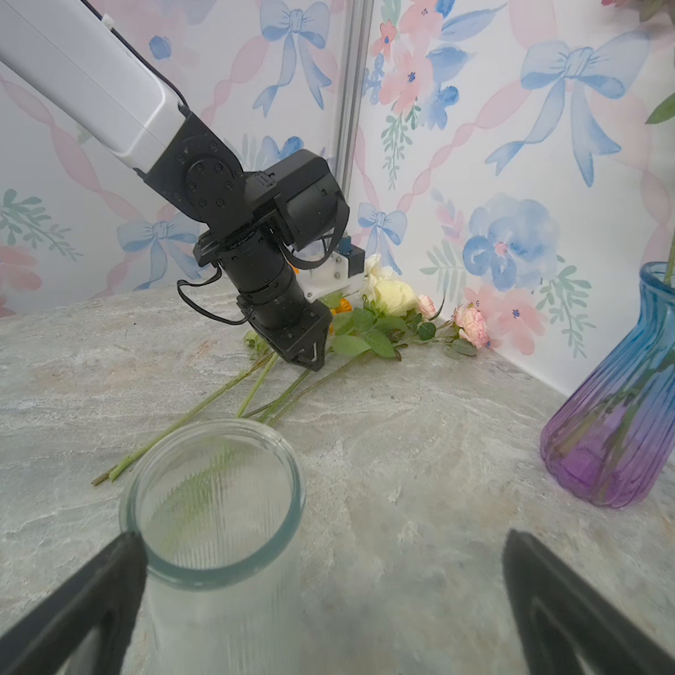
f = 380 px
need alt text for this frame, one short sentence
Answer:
A robot arm reaches over cut flowers on a stone-look table, with glass vases nearby.
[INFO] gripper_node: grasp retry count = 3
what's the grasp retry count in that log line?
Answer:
3 retries
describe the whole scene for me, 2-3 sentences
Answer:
A white and black robot arm is positioned over a small pile of cut flowers lying on a grey, marbled surface. A clear ribbed glass container stands in the foreground, and a tinted glass vase holding stems is at the right. Pastel floral panels form the backdrop, and blurry dark gripper fingers show at the bottom corners.
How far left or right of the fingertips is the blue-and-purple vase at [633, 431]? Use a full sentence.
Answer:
In the left-right direction, the blue-and-purple vase at [633, 431] is displaced from the claw by 0.302 meters right.
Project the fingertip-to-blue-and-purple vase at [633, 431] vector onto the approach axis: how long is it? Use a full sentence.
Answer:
The approach depth from the fingertips to the blue-and-purple vase at [633, 431] is about 0.222 meters.
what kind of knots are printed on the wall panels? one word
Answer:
Bows
